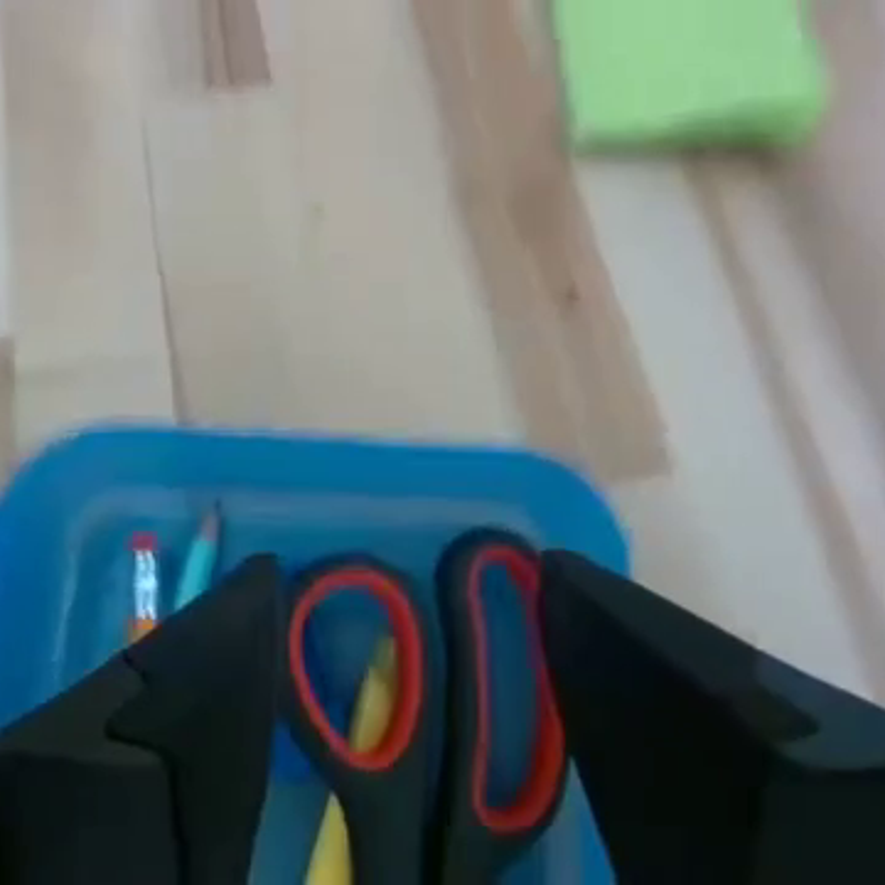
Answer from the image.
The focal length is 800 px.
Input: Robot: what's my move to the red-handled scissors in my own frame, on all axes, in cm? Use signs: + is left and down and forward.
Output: [-1.6, 8.5, 3.7]
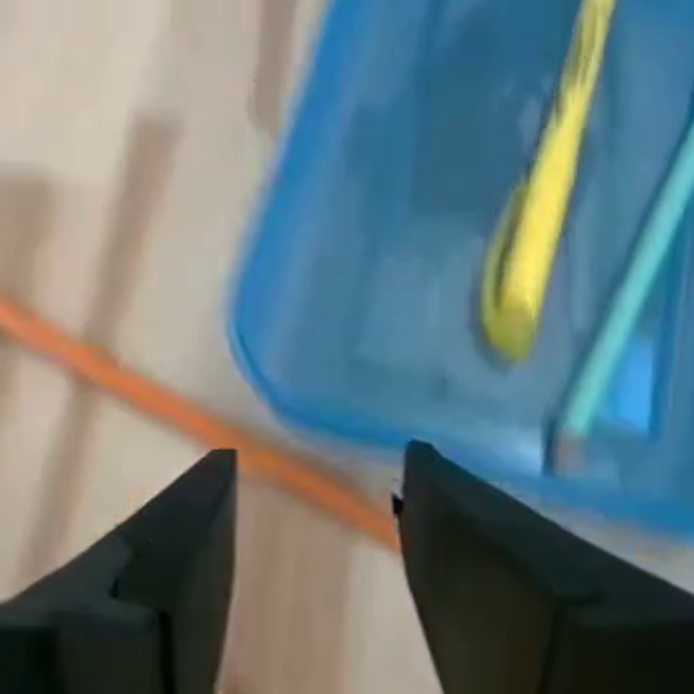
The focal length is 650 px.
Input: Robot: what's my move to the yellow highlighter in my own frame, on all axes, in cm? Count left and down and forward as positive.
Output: [-6.2, -2.8, 8.1]
